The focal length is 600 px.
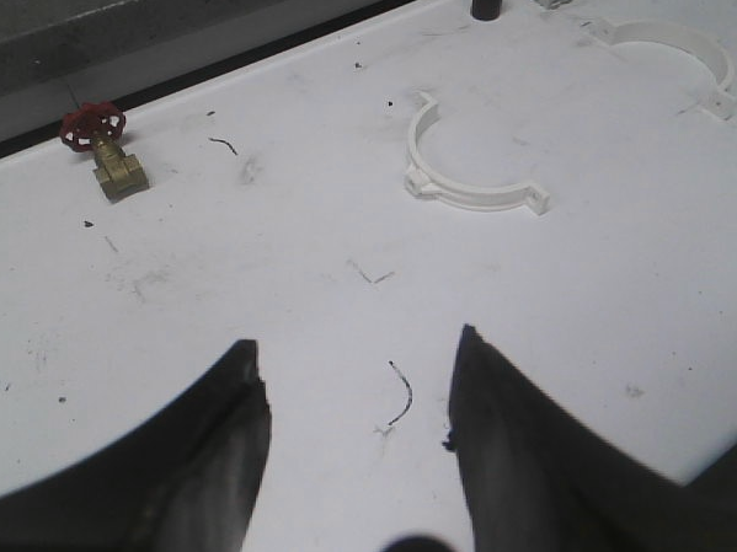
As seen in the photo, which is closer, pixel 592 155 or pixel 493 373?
pixel 493 373

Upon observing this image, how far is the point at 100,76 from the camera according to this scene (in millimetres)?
506

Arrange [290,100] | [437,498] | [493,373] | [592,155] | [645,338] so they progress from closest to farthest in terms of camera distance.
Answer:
[493,373]
[437,498]
[645,338]
[592,155]
[290,100]

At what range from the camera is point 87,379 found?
15.12 inches

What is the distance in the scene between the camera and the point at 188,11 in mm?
497

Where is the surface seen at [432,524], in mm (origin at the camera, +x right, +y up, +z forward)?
(34, -133, 333)

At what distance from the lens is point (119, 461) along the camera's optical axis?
3.00 inches

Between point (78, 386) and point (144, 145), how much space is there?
219 millimetres

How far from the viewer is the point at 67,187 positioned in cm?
47.9

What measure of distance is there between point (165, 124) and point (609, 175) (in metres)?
0.375

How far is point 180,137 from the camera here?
512 millimetres

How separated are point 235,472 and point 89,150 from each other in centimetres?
47.3

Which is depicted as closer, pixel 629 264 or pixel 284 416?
pixel 284 416

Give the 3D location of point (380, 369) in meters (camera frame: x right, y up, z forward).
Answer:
(0.008, -0.059, 0.386)

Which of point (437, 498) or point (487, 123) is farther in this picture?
point (487, 123)

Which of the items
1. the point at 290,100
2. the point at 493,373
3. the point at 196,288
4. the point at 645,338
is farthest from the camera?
the point at 290,100

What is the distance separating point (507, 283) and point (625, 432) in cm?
11.8

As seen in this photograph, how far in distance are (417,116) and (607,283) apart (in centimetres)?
19.9

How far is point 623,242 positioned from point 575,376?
0.392 ft

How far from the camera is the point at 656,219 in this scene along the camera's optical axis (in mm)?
452

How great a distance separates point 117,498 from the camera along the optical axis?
6.8 cm

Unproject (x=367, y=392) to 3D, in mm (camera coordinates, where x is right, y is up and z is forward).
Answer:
(-1, -72, 377)

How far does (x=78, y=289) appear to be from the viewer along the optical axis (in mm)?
423
